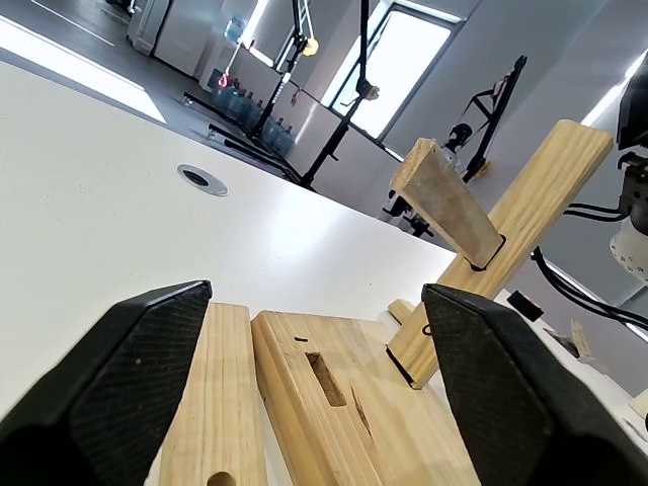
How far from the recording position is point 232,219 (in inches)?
13.15

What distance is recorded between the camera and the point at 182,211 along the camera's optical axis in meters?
0.29

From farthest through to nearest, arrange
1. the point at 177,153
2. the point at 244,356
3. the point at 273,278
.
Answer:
the point at 177,153 → the point at 273,278 → the point at 244,356

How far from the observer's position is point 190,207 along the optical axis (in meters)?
0.30

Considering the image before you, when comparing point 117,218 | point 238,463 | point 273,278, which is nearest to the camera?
point 238,463

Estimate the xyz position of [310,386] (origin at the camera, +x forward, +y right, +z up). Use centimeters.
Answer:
(16.8, -0.7, -6.6)

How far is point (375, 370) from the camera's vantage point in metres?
0.22

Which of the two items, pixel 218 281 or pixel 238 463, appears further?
pixel 218 281

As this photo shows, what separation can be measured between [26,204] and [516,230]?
1.040ft

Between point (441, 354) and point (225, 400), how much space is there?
0.334ft

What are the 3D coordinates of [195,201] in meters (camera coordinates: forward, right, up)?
(0.315, -0.131, 0.065)

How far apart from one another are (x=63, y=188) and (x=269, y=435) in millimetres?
219

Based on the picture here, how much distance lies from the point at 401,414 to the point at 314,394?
66mm

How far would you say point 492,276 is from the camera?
0.21 m

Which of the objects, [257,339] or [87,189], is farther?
[87,189]

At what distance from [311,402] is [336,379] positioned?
2.8cm

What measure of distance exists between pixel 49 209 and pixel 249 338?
0.15 meters

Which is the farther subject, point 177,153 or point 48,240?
point 177,153

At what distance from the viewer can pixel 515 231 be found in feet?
0.70

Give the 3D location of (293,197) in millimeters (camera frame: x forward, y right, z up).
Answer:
(534, -54, 117)

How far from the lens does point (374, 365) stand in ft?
0.73

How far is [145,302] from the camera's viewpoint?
0.227 ft

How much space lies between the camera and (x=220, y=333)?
169 millimetres
